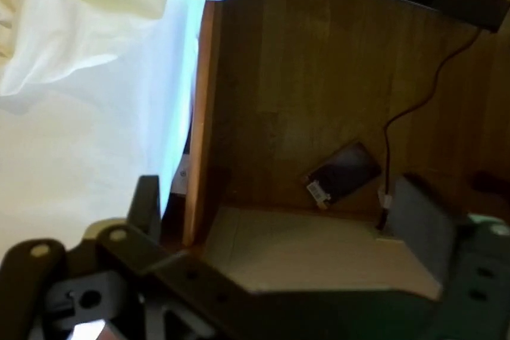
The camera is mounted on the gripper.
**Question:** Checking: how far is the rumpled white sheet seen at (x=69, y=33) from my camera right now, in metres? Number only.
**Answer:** 0.403

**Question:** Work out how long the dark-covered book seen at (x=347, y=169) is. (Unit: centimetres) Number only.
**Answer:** 19.4

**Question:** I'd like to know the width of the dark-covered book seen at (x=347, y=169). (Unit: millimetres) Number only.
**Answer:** 117

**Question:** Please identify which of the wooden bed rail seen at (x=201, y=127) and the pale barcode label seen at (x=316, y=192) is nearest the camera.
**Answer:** wooden bed rail

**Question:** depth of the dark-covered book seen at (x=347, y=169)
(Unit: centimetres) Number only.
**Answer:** 118.8

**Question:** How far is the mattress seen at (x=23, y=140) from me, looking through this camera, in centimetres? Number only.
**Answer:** 43.7

